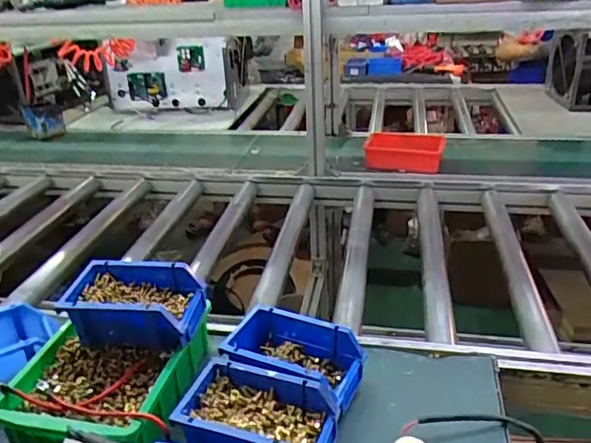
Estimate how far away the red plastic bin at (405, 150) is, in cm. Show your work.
Opposite edges: (363, 149), (443, 153)
Real size ~ 20.4 cm
Size in pixels = sqrt((443 - 363)**2 + (153 - 149)**2) = 80 px
Focal length ~ 530 px
Depth = focal length * real size / size in pixels = 530 * 20.4 / 80 = 135.2 cm
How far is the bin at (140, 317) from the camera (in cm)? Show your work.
Opposite edges: (57, 301), (204, 310)
Real size ~ 19.4 cm
Size in pixels = sqrt((204 - 57)**2 + (310 - 301)**2) = 147 px
Depth = focal length * real size / size in pixels = 530 * 19.4 / 147 = 69.9 cm
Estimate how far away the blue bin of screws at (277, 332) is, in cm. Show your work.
Opposite edges: (240, 322), (360, 382)
Real size ~ 17.2 cm
Size in pixels = sqrt((360 - 240)**2 + (382 - 322)**2) = 134 px
Depth = focal length * real size / size in pixels = 530 * 17.2 / 134 = 68.0 cm
